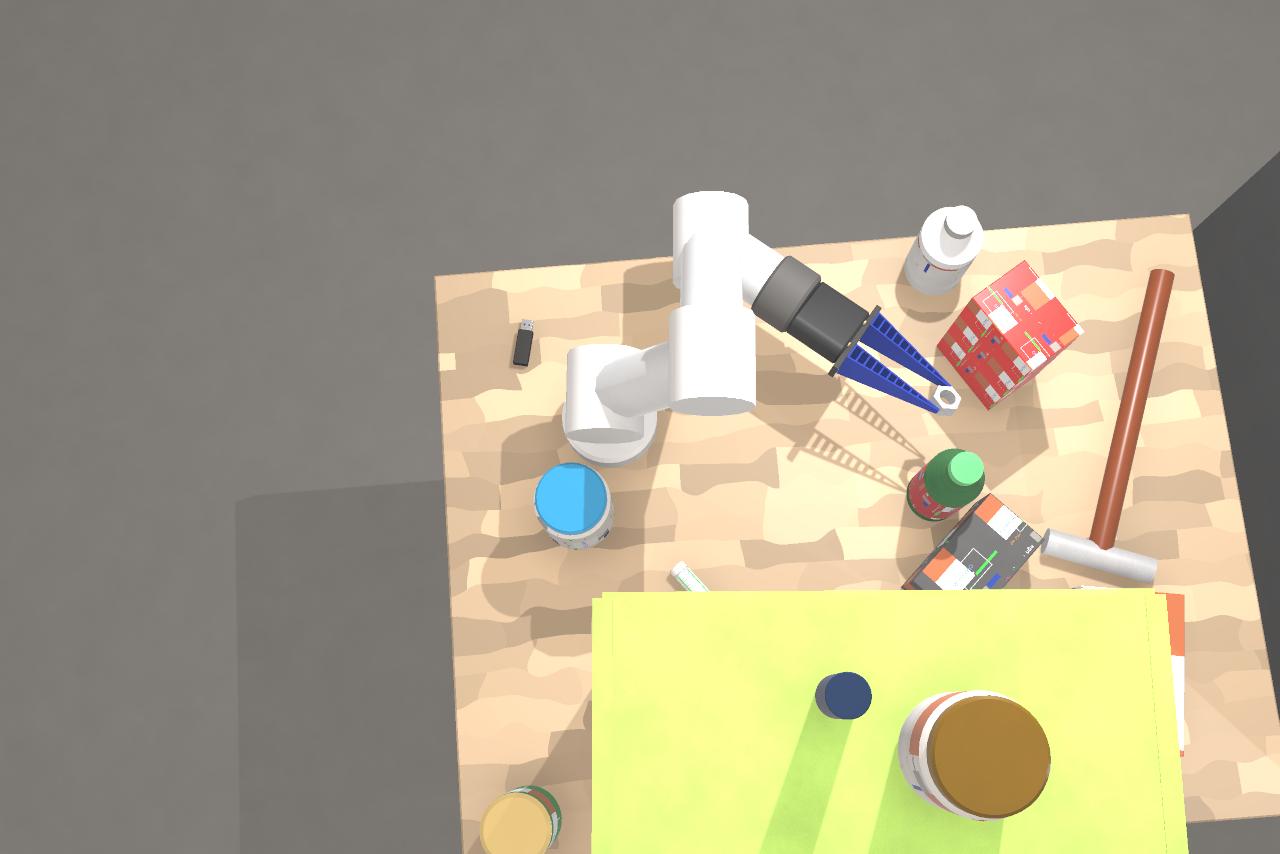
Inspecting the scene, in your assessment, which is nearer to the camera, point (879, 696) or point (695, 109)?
point (879, 696)

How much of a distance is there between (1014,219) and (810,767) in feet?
4.86

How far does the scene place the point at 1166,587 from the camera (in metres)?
1.35

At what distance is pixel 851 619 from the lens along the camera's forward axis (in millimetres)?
816

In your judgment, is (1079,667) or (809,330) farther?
(809,330)

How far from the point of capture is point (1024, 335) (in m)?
1.23

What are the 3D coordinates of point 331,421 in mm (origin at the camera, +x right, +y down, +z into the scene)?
(-479, -9, 2044)

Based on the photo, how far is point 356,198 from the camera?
2120mm

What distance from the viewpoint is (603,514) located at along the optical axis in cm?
127.0

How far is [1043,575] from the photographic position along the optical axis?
1.35 metres

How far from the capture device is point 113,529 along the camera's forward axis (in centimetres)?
201.5

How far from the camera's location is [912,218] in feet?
6.87

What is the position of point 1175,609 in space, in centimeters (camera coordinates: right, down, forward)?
(52.1, 17.8, 128.3)

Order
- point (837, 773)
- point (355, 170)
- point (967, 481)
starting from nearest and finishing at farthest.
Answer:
1. point (837, 773)
2. point (967, 481)
3. point (355, 170)

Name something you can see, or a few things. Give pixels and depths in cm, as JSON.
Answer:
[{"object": "box", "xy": [978, 551], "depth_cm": 129.1}]

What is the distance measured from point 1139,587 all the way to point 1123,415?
0.18m

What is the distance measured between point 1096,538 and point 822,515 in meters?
0.28

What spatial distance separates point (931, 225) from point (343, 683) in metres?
1.14
